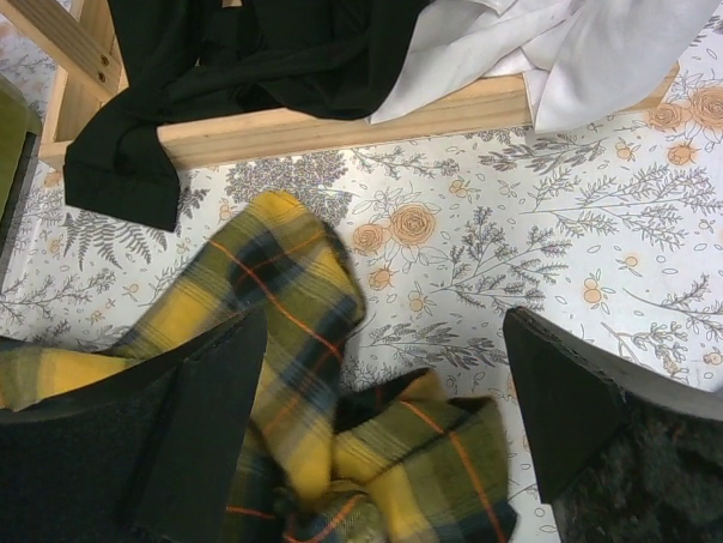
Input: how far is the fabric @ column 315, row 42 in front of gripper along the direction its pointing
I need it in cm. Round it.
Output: approximately 37 centimetres
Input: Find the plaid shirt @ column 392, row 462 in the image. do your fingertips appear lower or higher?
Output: higher
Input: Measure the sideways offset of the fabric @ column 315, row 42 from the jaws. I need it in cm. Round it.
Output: left: 7 centimetres
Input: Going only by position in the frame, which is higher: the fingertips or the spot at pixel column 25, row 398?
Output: the fingertips
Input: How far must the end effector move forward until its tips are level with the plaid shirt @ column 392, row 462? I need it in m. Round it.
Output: approximately 0.01 metres
